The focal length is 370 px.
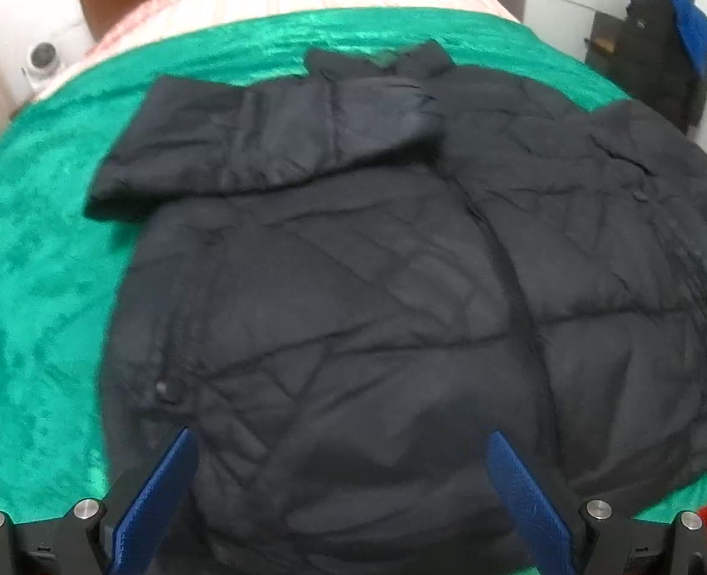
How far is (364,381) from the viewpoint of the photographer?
0.18 metres

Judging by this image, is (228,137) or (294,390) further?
(228,137)

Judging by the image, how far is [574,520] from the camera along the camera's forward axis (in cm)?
5.9

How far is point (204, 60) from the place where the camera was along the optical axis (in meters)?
0.63

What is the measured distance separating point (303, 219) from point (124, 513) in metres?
0.23

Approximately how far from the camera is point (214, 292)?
234mm

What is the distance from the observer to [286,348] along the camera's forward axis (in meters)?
0.20

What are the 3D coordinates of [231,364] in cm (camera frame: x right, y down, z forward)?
(-6.8, 4.3, 19.8)

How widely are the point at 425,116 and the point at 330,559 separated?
34.6 centimetres

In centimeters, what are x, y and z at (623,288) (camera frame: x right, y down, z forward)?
(19.3, -0.5, 21.5)

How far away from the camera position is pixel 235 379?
0.626 ft

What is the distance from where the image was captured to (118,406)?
7.23 inches

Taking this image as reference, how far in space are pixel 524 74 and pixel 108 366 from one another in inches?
27.85

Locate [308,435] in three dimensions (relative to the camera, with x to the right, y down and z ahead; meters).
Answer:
(-0.021, 0.070, 0.167)

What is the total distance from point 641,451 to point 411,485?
0.458ft

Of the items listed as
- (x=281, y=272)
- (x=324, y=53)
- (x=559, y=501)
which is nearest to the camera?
(x=559, y=501)

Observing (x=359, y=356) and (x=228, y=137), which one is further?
(x=228, y=137)

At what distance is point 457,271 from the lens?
22.7 centimetres

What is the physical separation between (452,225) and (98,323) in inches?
11.86

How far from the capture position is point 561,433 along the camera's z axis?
0.17 metres

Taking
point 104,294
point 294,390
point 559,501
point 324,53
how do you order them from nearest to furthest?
point 559,501 < point 294,390 < point 104,294 < point 324,53

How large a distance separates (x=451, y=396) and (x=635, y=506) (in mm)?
142
